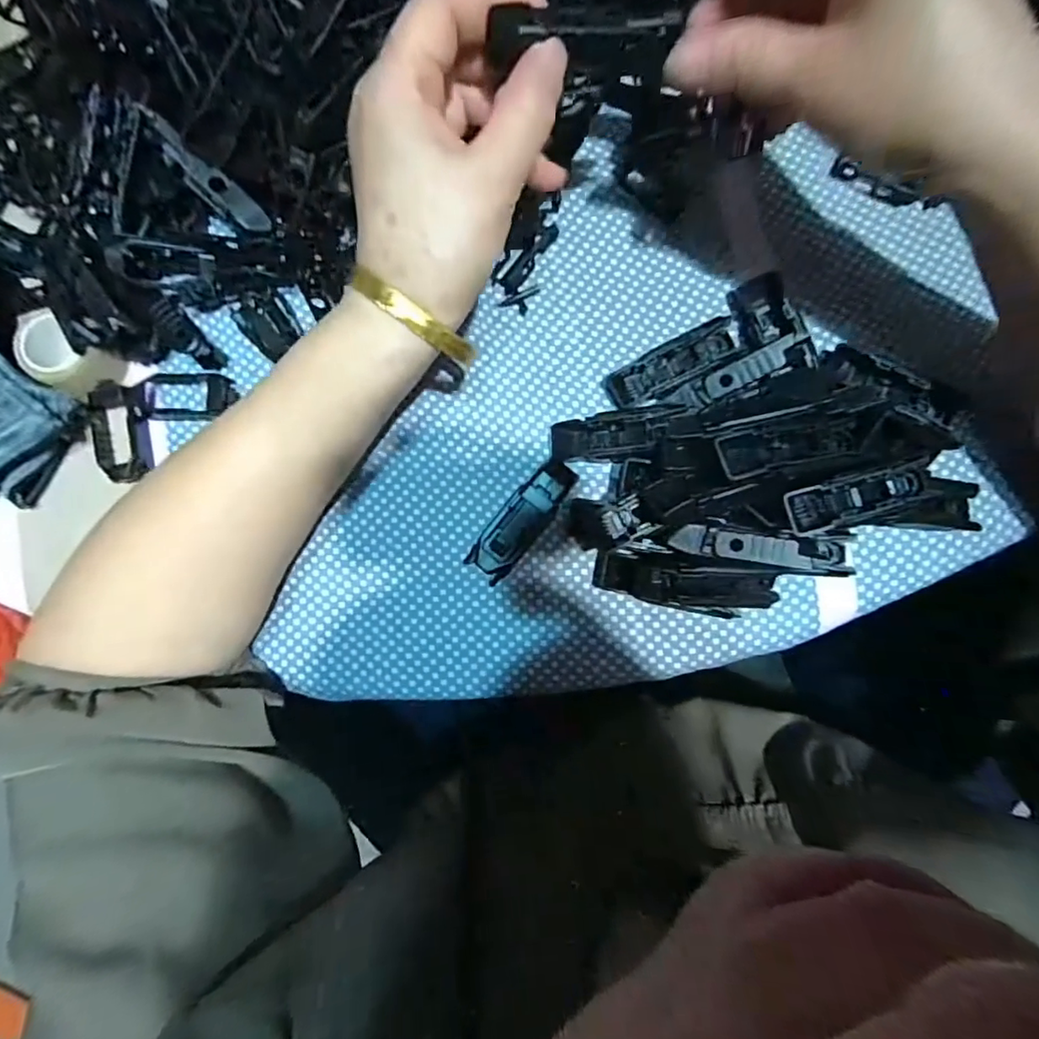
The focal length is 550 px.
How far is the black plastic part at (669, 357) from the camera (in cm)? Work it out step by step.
Edge pixels: (608, 398), (731, 323)
True size ≈ 7.0 cm
Apparent size = √((731 - 608)² + (398 - 323)²) = 144 px
Distance = focal length × true size / apparent size = 550 × 7.0 / 144 = 26.7 cm
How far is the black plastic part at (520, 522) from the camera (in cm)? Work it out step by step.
Edge pixels: (568, 466), (481, 572)
True size ≈ 6.6 cm
Apparent size = √((568 - 481)² + (572 - 466)²) = 137 px
Distance = focal length × true size / apparent size = 550 × 6.6 / 137 = 26.5 cm
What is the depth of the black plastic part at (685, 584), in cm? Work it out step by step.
Edge pixels: (593, 569), (778, 598)
True size ≈ 8.6 cm
Apparent size = √((778 - 593)² + (598 - 569)²) = 187 px
Distance = focal length × true size / apparent size = 550 × 8.6 / 187 = 25.3 cm
